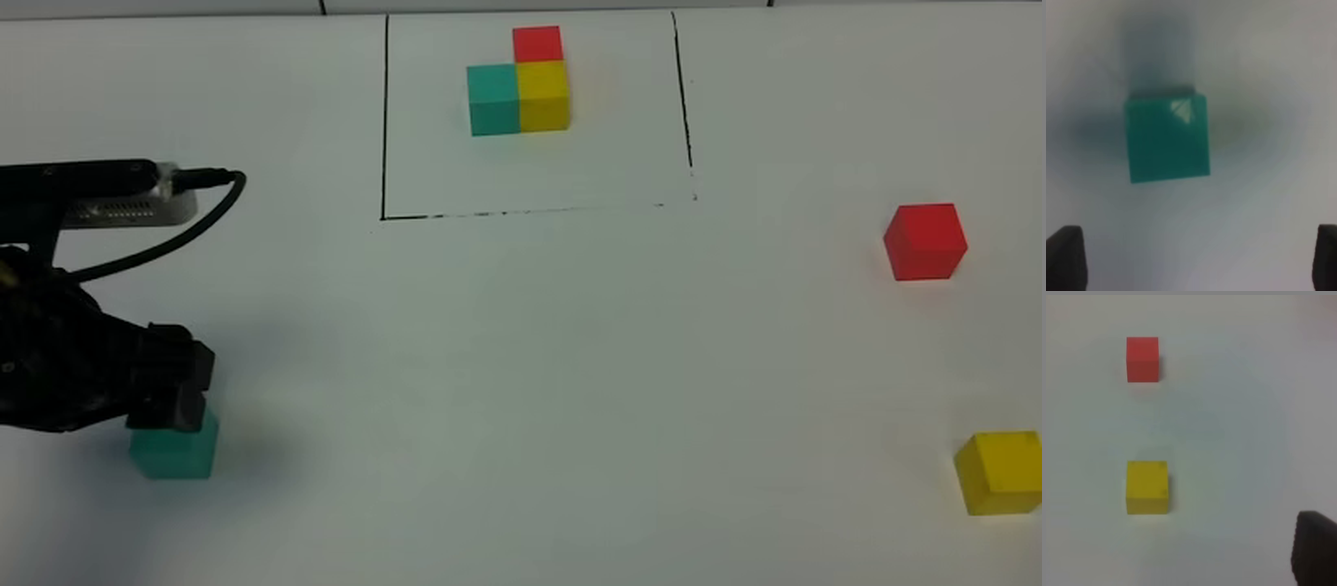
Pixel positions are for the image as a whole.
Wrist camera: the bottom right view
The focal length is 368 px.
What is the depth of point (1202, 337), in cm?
53.0
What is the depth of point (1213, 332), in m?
0.54
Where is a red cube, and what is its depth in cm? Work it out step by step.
Position in the image: (1142, 358)
Edges: (1142, 337), (1142, 382)
Span in the image = 382 - 337 = 45 px
Actual span ~ 5.4 cm
Distance from the camera = focal length * actual span / span in the image = 368 * 5.4 / 45 = 44.2 cm
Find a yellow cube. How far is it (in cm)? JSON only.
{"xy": [1146, 486], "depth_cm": 34.6}
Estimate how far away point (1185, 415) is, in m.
0.45
